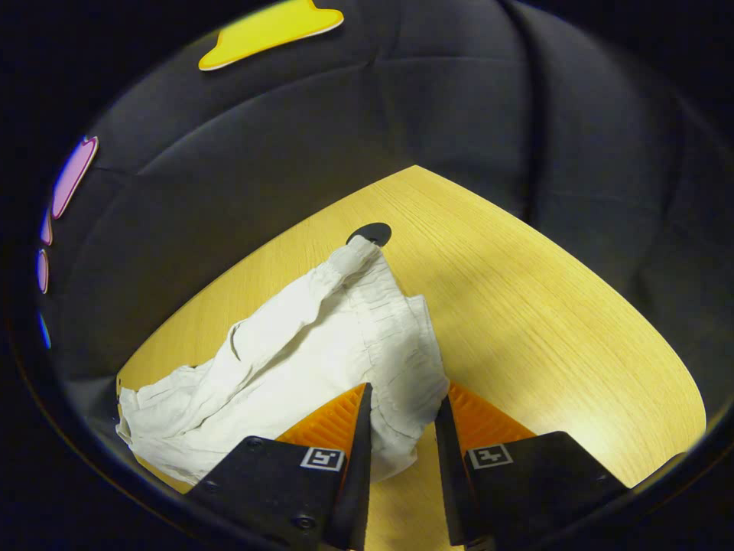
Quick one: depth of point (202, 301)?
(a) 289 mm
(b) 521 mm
(a)
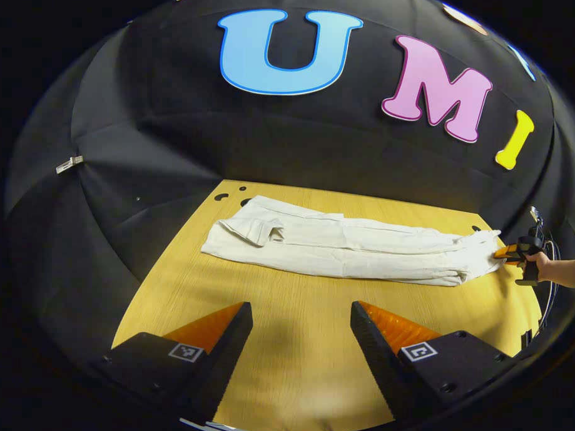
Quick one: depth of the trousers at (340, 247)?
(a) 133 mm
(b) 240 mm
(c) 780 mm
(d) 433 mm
(d)
